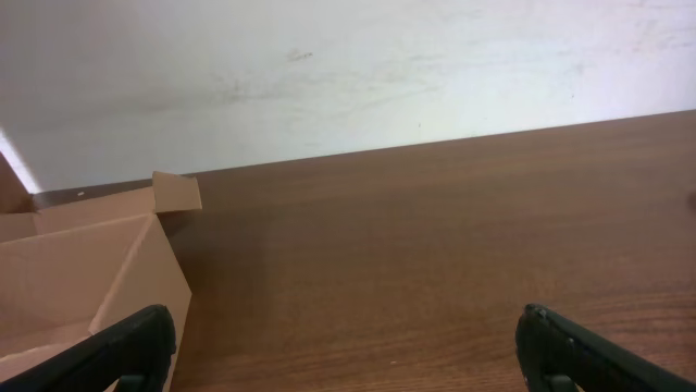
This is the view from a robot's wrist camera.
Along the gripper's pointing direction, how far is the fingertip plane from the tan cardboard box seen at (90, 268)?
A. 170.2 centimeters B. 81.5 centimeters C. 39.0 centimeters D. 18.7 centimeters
D
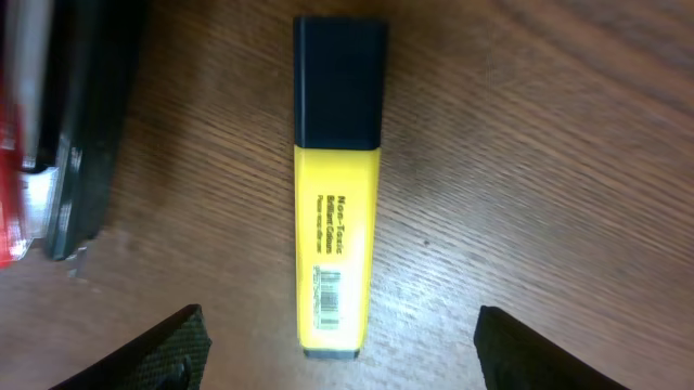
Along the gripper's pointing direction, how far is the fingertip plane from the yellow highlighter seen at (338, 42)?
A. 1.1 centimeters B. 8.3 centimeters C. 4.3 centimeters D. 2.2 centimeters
D
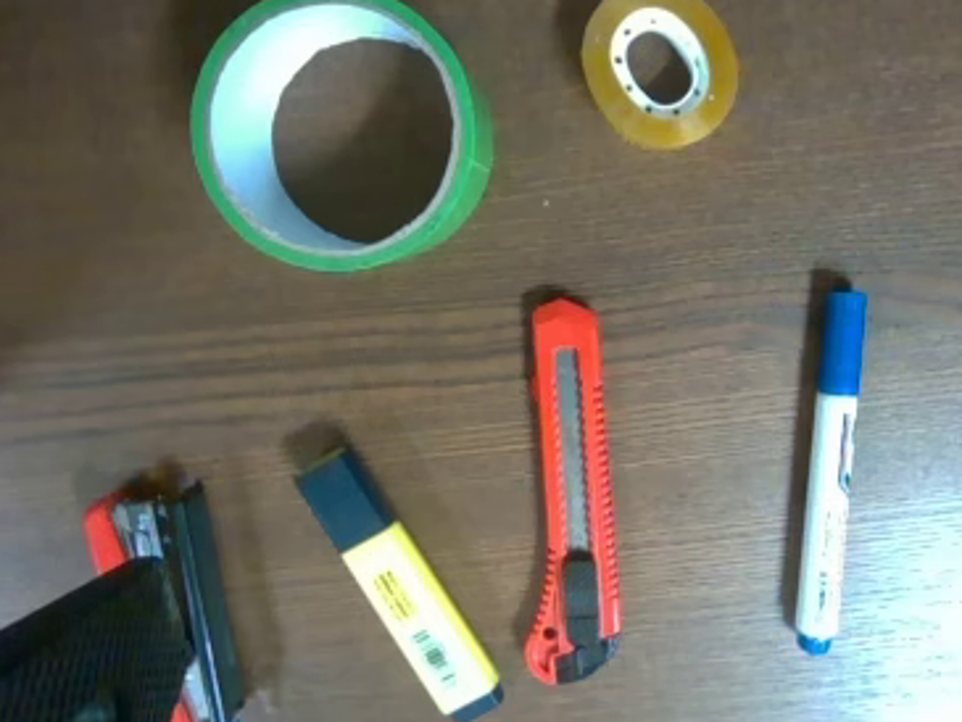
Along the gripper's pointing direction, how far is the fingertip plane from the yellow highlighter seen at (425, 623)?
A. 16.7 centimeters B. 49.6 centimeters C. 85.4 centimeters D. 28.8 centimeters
A
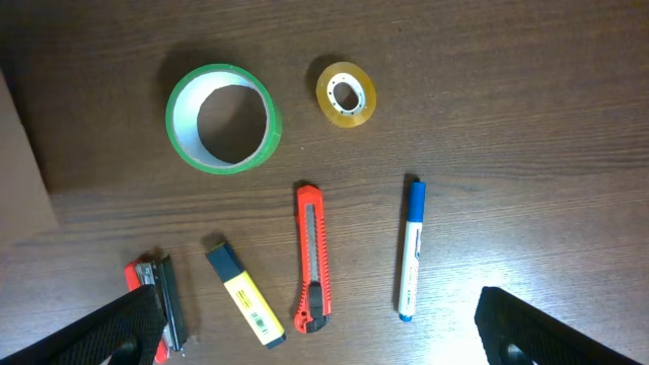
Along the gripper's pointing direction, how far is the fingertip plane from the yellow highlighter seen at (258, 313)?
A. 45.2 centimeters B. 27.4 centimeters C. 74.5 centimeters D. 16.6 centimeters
D
